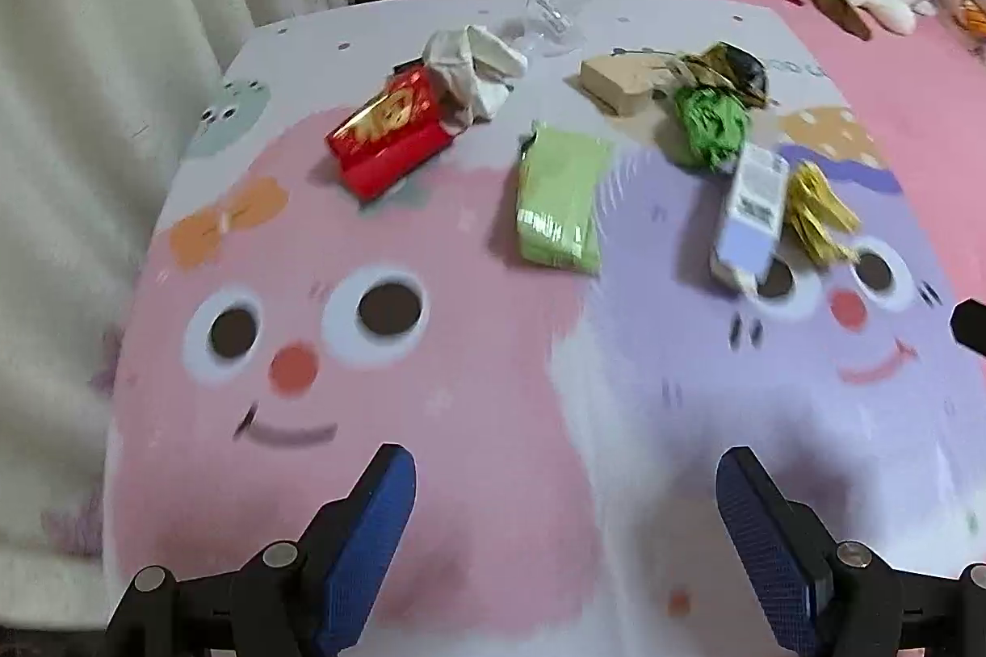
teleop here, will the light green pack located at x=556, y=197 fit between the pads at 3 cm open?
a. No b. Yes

a

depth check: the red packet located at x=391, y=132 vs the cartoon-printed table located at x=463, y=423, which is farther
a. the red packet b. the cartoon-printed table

a

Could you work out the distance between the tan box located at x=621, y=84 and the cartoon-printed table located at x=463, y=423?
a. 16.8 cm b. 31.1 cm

b

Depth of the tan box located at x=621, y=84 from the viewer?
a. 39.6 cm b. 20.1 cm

a

